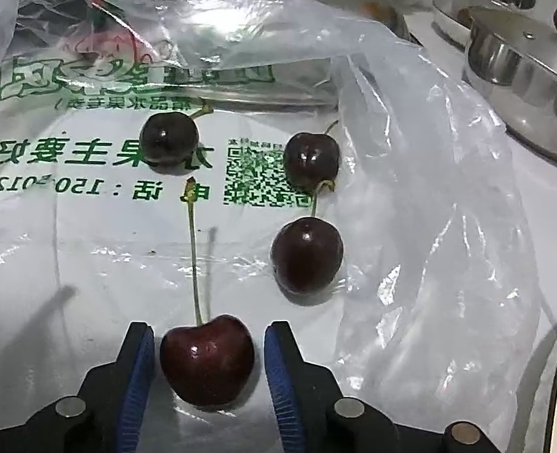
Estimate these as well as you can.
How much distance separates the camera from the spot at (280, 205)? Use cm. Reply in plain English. Roughly 17.6 centimetres from the viewpoint.
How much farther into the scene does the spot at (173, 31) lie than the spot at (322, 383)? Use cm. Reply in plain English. 10.4 centimetres.
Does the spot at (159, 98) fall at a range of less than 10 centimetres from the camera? Nope
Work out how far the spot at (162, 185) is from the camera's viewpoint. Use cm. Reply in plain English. I'd estimate 17.5 centimetres.
